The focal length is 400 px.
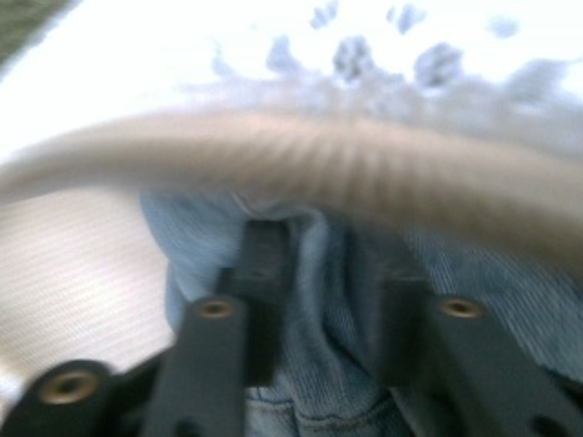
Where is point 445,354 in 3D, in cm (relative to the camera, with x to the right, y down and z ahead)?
(2.4, 2.2, 6.4)

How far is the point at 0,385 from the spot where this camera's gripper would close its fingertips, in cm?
11.1

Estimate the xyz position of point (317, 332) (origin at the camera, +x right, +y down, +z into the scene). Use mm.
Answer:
(6, 27, 93)

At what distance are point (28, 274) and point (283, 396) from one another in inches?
4.61

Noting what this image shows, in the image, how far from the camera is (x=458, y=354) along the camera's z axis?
61mm

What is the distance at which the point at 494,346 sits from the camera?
6.3 cm

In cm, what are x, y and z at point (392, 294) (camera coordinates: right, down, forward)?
(1.9, 1.4, 7.6)

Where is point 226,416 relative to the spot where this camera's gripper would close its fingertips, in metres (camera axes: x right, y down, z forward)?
(-0.013, 0.018, -0.064)

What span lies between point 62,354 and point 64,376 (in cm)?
8.6

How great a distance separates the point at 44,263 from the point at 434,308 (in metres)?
0.14

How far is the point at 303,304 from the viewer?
0.10m

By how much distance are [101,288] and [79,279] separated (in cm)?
1.0

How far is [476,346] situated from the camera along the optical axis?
63 mm

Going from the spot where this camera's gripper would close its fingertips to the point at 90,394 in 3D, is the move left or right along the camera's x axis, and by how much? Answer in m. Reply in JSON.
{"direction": "left", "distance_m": 0.033}

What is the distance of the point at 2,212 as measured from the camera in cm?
16.1

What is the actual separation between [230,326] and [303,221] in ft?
0.13

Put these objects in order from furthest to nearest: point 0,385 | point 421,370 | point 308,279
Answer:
point 0,385, point 308,279, point 421,370

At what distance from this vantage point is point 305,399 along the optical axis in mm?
89

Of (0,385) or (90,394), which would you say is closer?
(90,394)

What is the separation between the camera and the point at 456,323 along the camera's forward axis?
0.07m

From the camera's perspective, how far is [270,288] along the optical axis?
0.247 ft

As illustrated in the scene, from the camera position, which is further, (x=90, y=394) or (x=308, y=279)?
(x=308, y=279)

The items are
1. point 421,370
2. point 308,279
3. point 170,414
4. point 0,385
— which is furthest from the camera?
point 0,385

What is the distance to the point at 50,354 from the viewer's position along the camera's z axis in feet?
0.42

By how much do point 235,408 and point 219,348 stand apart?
0.036 feet

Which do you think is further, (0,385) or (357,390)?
(0,385)
